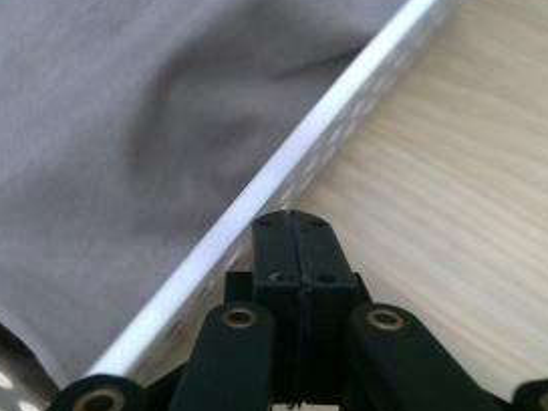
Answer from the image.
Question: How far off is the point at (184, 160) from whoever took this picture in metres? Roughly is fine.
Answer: 0.18

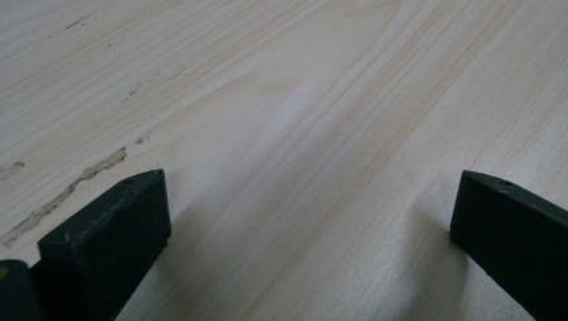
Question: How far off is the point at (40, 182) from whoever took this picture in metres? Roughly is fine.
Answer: 0.11

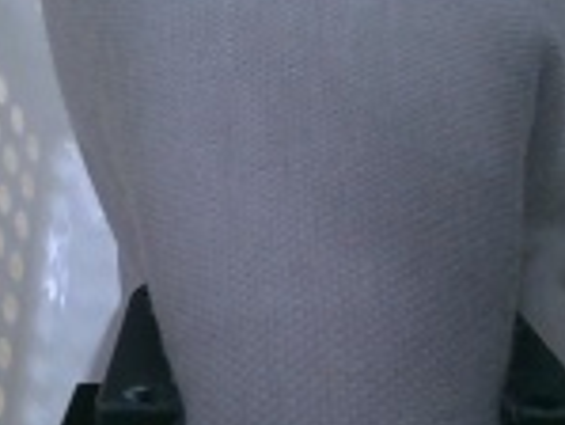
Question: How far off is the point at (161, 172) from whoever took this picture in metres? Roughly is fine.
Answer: 0.08

